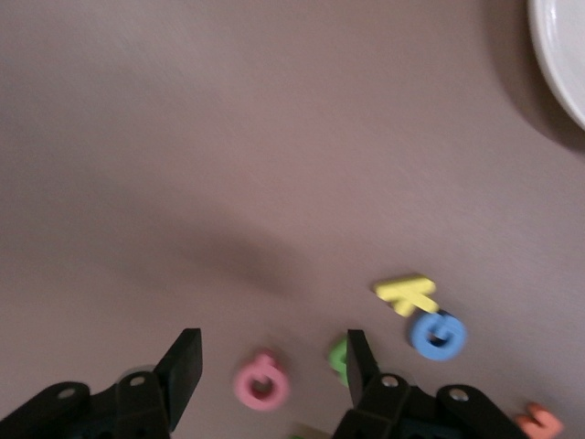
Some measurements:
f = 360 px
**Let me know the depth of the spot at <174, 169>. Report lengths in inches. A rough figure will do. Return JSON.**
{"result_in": 8}

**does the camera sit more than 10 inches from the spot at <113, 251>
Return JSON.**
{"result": false}

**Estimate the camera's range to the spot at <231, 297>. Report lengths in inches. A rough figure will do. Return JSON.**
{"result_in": 9}

